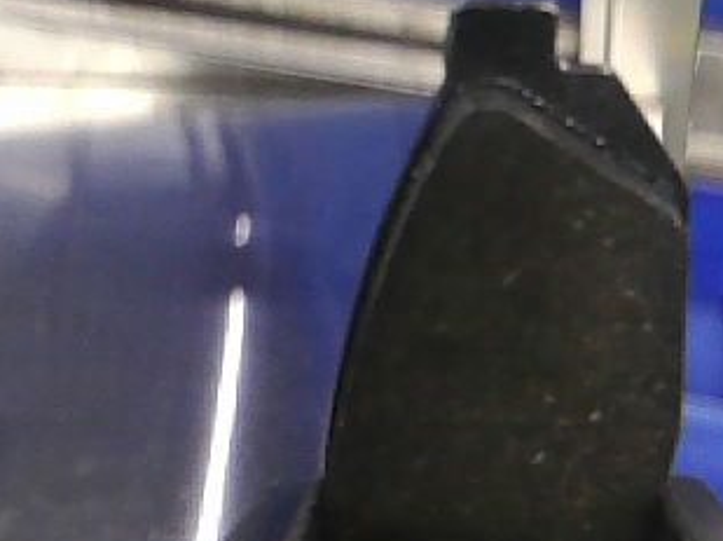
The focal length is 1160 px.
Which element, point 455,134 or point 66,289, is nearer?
point 455,134

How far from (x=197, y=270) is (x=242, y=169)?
82 millimetres

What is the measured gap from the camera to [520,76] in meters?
0.112

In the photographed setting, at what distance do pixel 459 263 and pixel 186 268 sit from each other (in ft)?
1.564

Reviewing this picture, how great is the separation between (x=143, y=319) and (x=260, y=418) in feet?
0.292

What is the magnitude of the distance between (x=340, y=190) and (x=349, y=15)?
0.435 ft

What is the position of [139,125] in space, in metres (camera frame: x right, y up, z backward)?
(-0.126, 0.083, -0.676)

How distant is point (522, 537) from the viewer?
0.114 meters

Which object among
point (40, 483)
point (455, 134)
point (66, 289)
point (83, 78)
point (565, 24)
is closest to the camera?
point (455, 134)

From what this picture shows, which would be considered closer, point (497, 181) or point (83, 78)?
point (497, 181)

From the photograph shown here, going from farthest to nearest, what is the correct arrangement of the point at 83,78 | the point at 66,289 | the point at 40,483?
the point at 83,78 → the point at 66,289 → the point at 40,483

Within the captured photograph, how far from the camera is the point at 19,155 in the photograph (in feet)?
2.180

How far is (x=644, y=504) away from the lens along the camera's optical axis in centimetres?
11.3

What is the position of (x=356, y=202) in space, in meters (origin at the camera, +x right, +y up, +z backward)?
(-0.002, 0.035, -0.601)

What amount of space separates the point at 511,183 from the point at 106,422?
0.424 metres

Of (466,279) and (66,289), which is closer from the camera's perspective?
(466,279)

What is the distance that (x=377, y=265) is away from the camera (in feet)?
0.367

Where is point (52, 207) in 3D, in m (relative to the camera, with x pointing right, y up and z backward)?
(-0.160, 0.033, -0.625)

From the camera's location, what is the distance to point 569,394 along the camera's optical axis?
0.111 metres

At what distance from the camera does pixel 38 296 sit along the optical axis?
22.57 inches

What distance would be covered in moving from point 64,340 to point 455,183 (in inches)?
18.28

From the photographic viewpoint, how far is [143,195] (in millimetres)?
627

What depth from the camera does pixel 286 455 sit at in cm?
48.2
